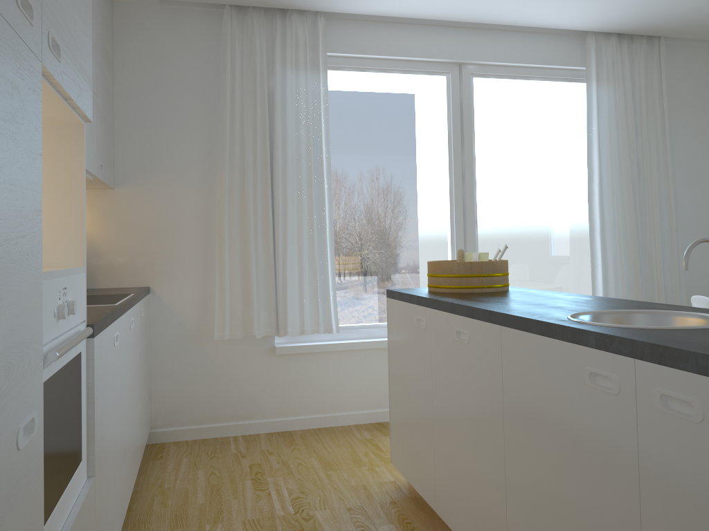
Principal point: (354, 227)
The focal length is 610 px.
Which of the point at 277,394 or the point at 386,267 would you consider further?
the point at 386,267

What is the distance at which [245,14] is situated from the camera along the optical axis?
391 cm

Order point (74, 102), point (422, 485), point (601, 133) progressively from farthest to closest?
point (601, 133), point (422, 485), point (74, 102)

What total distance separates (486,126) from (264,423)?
8.38 ft

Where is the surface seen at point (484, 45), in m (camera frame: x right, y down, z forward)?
(0.92, -1.29, 4.36)

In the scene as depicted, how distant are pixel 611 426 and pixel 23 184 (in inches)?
51.9

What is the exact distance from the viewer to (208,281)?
3.84 m

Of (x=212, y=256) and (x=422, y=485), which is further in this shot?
(x=212, y=256)

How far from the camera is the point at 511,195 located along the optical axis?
176 inches

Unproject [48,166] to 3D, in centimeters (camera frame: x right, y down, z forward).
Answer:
(-89, -17, 178)

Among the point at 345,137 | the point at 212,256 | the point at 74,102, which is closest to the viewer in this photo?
the point at 74,102

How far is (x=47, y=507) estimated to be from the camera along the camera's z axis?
1327 mm

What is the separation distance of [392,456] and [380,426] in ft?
3.31

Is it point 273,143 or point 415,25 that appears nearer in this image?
point 273,143

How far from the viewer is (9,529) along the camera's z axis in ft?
3.29

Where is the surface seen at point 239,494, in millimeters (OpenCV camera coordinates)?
(-548, 1272, 2914)

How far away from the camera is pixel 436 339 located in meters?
2.40

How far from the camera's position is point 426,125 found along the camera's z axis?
4.33 meters

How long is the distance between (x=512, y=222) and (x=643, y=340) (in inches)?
127

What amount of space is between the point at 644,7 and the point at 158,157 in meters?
3.29

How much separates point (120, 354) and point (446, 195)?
2619mm

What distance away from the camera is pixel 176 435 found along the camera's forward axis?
3.75 meters

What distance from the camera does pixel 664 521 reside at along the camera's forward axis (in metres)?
1.22
